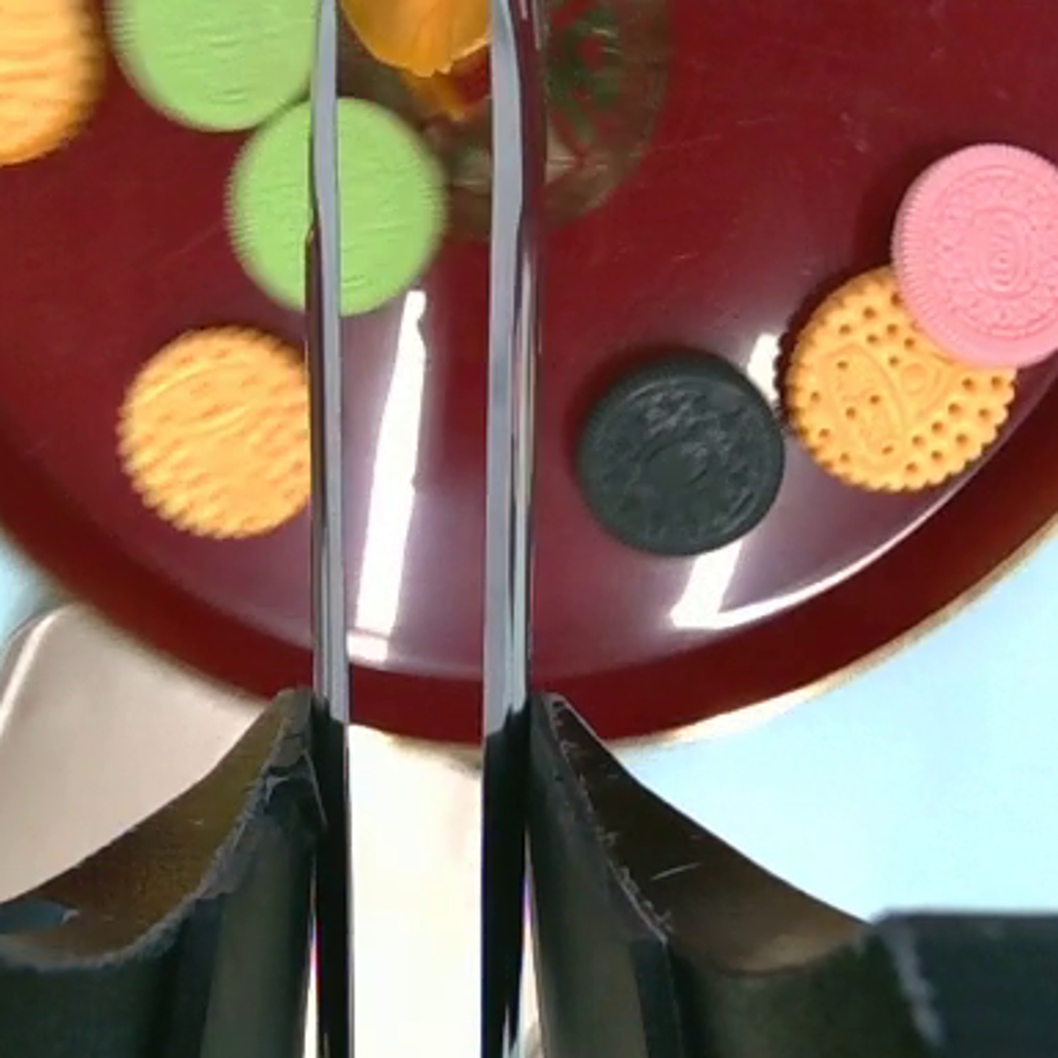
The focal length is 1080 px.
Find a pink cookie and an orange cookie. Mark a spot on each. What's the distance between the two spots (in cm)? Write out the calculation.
Pink cookie: at (998, 237), depth ≈ 21.4 cm
Orange cookie: at (888, 410), depth ≈ 22.9 cm
Difference across the image ≈ 3.6 cm
Depth difference = 22.9 - 21.4 = 1.5 cm
Distance = sqrt(difference across the image^2 + depth difference^2) = sqrt(3.6^2 + 1.5^2) = 3.9 cm
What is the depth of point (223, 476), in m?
0.247
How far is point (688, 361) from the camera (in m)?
0.231
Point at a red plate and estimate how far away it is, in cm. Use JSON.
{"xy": [759, 81], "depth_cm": 22.1}
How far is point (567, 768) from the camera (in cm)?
11.1
